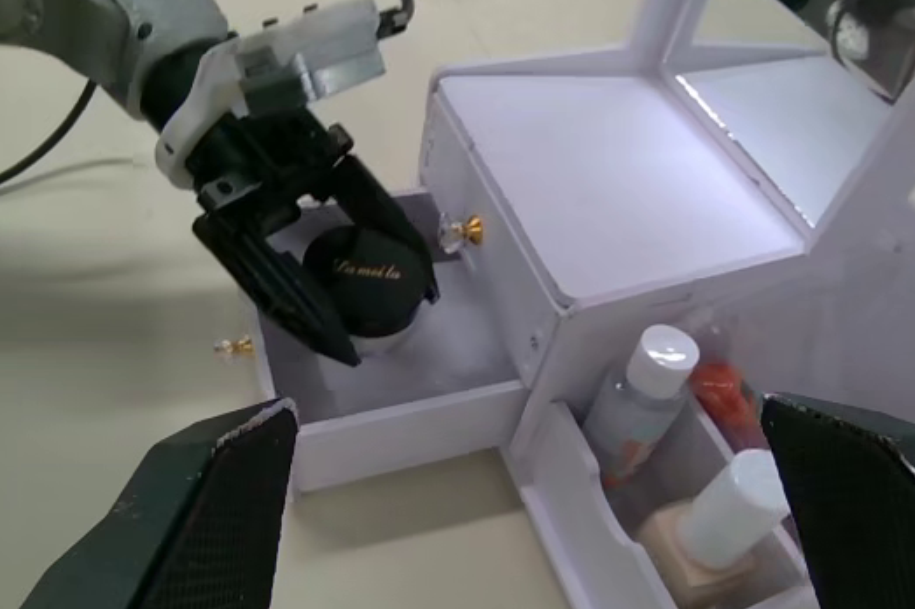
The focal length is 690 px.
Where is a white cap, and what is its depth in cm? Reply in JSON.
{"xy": [665, 357], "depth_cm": 26.0}
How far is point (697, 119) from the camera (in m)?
0.35
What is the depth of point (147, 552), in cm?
6.1
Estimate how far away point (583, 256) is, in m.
0.28
